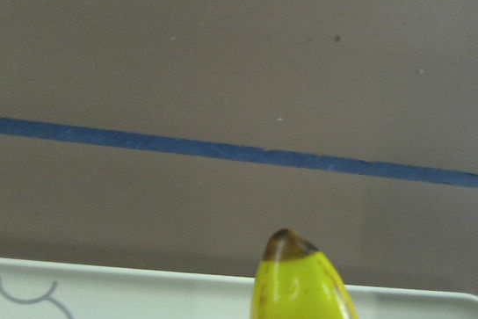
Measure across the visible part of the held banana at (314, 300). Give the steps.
Actual span ≈ 3.5 cm
Edges: (252, 300), (351, 300)
Span in the image = 351 - 252 = 99 px
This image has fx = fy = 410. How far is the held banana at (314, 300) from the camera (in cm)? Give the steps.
Depth = focal length · actual span / span in the image = 410 · 3.5 / 99 = 14.5 cm
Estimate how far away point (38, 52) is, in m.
0.242
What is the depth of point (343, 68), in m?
0.269
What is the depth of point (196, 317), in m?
0.230
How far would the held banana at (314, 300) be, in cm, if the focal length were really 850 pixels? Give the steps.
Depth = focal length · actual span / span in the image = 850 · 3.5 / 99 = 30.1 cm
